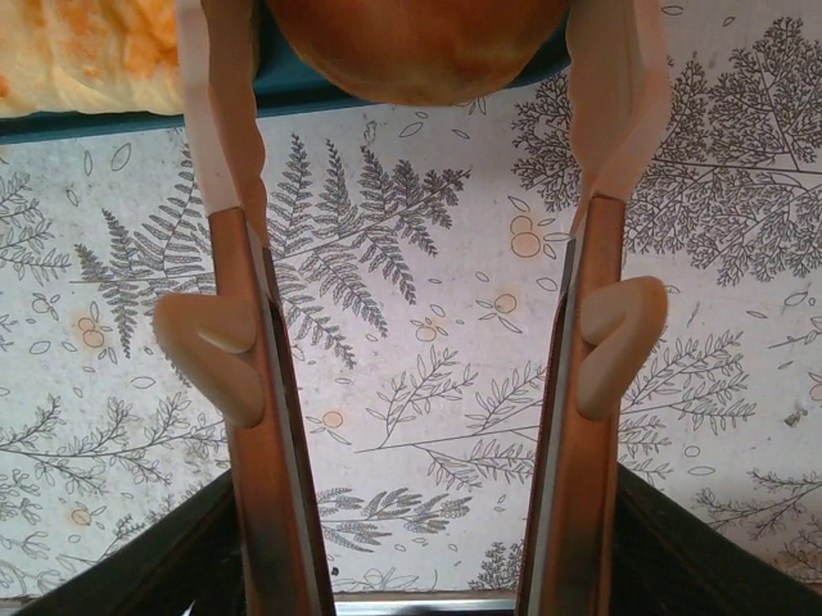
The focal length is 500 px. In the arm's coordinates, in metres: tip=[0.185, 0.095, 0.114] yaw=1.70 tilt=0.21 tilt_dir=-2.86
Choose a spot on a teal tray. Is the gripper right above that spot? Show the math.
Teal tray: pixel (289, 86)
Spot straight below the gripper: (428, 323)
Error right in the image ≈ -0.047 m
Error up in the image ≈ 0.087 m
Image right, in the arm's axes = (cos(yaw), sin(yaw)) = (cos(1.70), sin(1.70)) = (-0.129, 0.992)
Image up, in the arm's axes = (-sin(yaw), cos(yaw)) = (-0.992, -0.129)
Move = error right × image right + error up × image up = -0.047 × (-0.129, 0.992) + 0.087 × (-0.992, -0.129) = (-0.080, -0.058) m
Target = tip + move = (0.185, 0.095) + (-0.080, -0.058) = (0.105, 0.037) m
Length of the move = √((-0.080)² + (-0.058)²) = 0.099 m
Lined up (within 0.02 m)? 0.099 ≥ 0.02, so no
